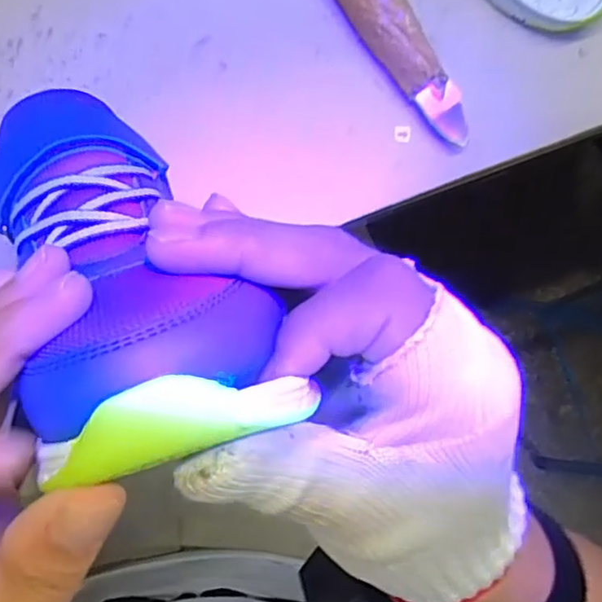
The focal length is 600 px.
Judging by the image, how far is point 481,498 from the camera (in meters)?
0.184

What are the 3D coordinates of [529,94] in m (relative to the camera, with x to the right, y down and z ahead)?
(0.146, -0.134, 0.416)

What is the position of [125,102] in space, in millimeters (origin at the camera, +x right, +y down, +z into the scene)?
(-106, -120, 355)

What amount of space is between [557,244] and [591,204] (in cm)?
9.0

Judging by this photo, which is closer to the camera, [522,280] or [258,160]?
[258,160]

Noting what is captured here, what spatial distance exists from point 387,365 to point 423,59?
0.271 meters

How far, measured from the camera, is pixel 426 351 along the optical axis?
0.161 metres

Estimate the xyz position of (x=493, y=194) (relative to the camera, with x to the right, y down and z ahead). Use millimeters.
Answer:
(367, -207, 1234)

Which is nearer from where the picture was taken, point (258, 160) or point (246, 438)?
point (246, 438)

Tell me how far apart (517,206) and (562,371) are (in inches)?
12.61

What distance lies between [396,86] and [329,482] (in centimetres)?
29.0

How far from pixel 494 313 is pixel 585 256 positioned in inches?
7.23

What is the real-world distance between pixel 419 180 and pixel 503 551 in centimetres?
24.3

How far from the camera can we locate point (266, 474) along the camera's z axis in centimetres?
15.3

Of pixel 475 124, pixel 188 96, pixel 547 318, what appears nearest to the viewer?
pixel 188 96

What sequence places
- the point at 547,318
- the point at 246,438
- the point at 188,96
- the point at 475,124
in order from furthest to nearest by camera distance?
1. the point at 547,318
2. the point at 475,124
3. the point at 188,96
4. the point at 246,438

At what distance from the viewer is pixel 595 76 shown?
420 mm

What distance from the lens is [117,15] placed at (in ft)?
1.166

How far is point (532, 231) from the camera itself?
121.9 centimetres

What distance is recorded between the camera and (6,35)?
0.339 m

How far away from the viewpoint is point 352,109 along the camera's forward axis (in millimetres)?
387

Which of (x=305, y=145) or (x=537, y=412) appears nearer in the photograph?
(x=305, y=145)

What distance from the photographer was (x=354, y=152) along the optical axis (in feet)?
1.274
